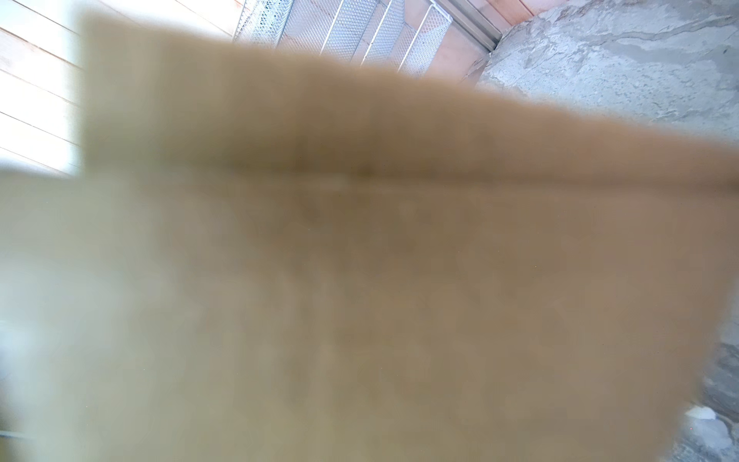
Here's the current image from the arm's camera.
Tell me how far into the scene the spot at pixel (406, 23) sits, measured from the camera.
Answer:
0.502 meters.
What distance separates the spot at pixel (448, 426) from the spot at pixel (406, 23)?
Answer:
0.613 meters.
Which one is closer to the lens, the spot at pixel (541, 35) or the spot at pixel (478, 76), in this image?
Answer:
The spot at pixel (541, 35).
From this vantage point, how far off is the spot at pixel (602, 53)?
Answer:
0.320 meters.
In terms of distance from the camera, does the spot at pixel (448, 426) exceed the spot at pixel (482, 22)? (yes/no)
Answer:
No.
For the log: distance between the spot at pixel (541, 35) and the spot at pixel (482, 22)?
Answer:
0.165 meters.
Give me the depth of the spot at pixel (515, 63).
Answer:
0.459 meters.
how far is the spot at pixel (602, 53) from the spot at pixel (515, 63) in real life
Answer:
0.157 meters.
